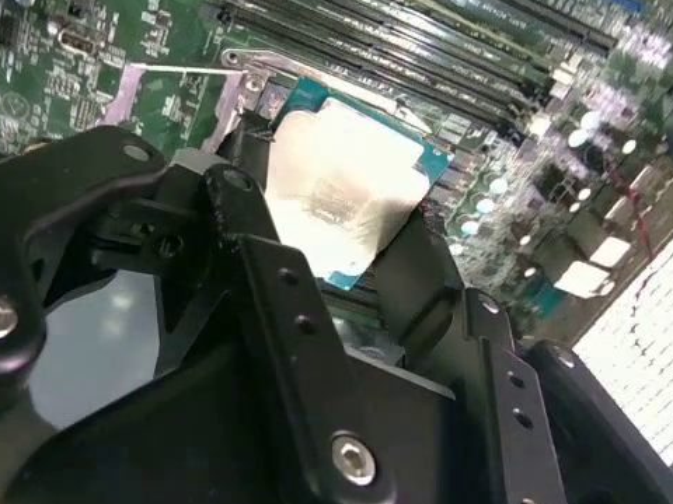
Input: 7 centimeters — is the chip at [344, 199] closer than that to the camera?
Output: Nope.
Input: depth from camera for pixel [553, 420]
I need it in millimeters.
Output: 110 millimeters.
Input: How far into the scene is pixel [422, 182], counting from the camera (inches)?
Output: 5.7 inches.
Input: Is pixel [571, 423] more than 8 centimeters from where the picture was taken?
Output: Yep.
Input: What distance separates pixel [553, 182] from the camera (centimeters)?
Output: 28.3 centimeters.
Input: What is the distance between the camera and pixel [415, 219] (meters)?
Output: 0.146 meters.
